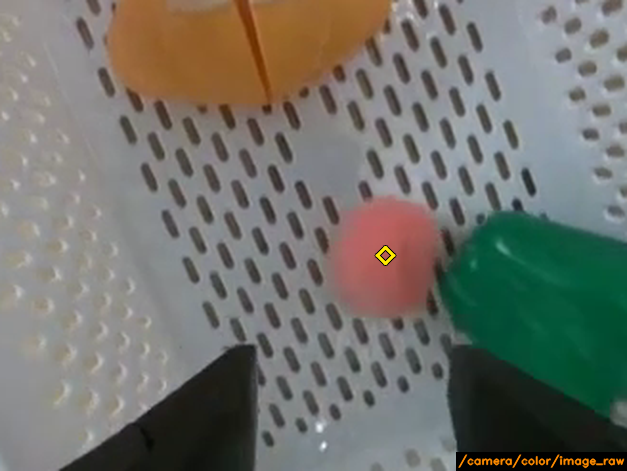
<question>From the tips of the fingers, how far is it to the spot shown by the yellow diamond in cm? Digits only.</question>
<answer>5.3</answer>
